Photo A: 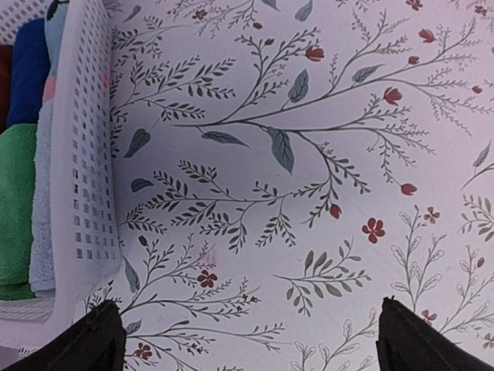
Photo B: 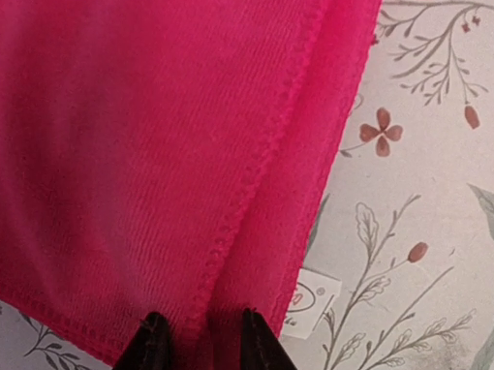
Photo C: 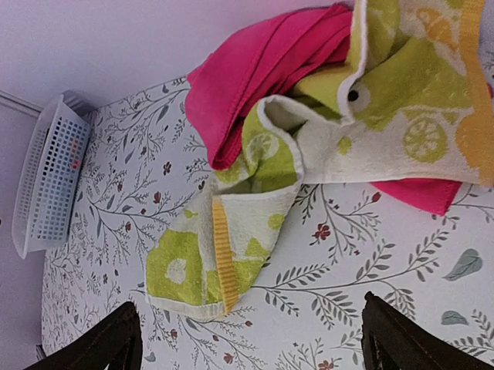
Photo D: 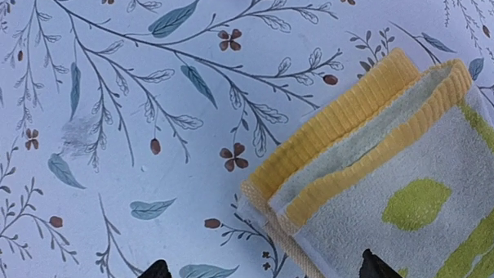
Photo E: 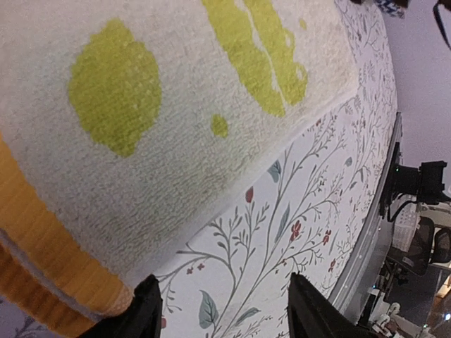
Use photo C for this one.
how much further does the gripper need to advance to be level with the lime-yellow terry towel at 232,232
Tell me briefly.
That'd be 12.0 cm.
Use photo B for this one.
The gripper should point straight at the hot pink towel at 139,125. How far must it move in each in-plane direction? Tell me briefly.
It needs 1.7 cm to the left and 5.8 cm up.
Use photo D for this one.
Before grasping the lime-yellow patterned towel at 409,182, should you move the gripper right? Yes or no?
yes
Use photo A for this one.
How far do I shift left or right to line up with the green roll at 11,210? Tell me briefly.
Close to 19.8 cm to the left.
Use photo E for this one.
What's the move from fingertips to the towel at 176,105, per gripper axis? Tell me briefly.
Travel 1.9 cm to the left, 6.9 cm up and 3.0 cm forward.
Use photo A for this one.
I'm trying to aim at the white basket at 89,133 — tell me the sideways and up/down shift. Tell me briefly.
Approximately 12.4 cm to the left and 1.6 cm up.
